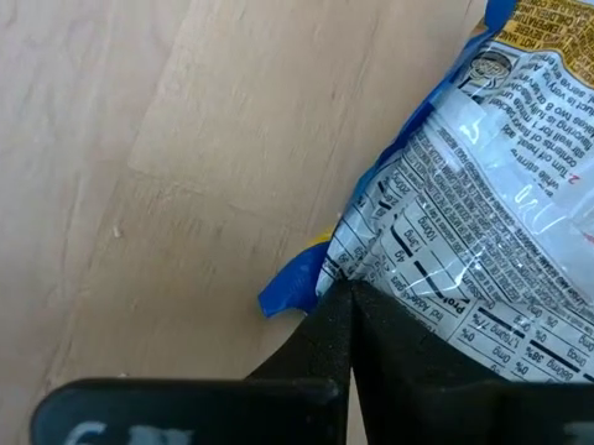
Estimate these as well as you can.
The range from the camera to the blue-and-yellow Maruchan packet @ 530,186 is 10.2 cm.
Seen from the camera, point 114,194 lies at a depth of 8.5 cm.
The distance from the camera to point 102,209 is 8.5 cm.
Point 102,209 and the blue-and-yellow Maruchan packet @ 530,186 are 10.3 cm apart.
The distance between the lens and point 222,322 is 9.6 cm.
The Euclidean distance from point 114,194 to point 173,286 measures 2.4 cm.
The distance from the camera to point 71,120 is 8.2 cm.
